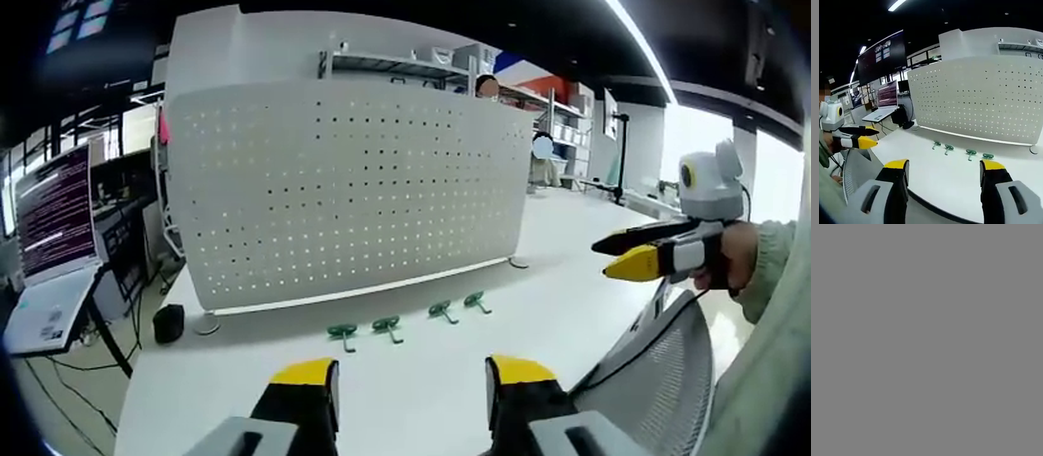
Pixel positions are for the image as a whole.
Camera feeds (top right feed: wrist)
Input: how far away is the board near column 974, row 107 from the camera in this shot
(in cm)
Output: About 38.1 centimetres
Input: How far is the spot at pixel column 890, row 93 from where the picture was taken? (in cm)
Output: About 84.0 centimetres
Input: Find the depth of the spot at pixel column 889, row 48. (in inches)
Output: About 24.7 inches
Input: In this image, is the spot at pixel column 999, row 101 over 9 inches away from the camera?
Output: Yes
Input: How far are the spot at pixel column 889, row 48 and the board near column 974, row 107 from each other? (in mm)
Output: About 758 millimetres
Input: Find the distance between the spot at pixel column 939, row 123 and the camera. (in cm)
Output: About 53.7 centimetres
